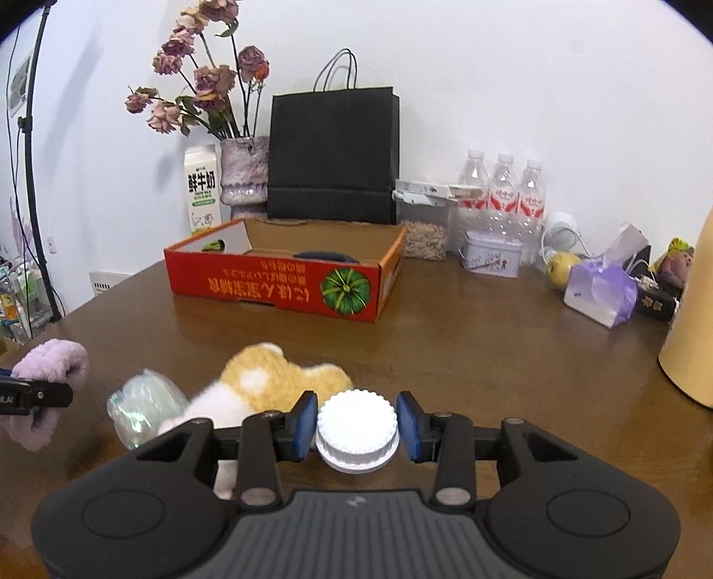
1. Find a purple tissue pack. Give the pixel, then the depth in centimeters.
(602, 290), 39.8cm
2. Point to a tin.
(490, 254)
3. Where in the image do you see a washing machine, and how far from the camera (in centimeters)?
I can't find the washing machine in this picture.
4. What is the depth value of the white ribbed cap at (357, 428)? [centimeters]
Roughly 13.0cm.
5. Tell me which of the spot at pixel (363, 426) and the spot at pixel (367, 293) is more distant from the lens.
That would be the spot at pixel (367, 293).
